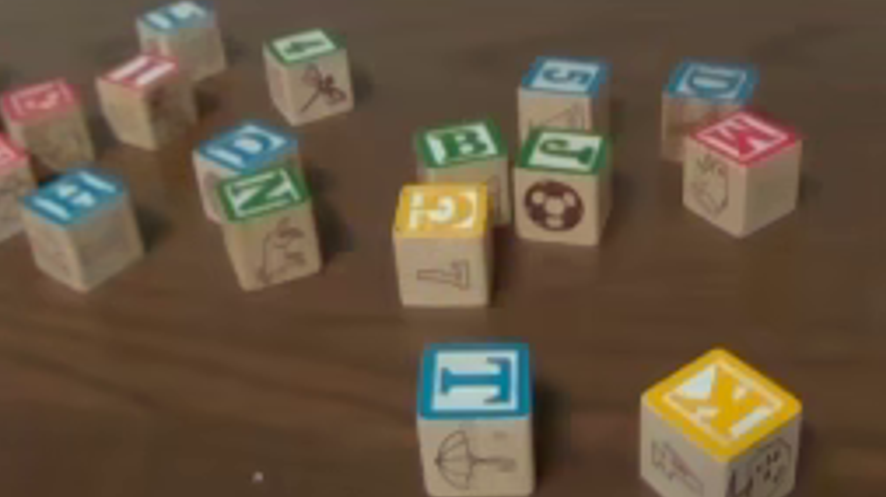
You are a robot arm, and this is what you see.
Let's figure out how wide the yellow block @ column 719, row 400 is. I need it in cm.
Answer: In reality, the yellow block @ column 719, row 400 is 2.6 cm wide.
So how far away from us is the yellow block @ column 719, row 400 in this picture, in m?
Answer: The estimated depth of the yellow block @ column 719, row 400 from the camera is 0.296 m.
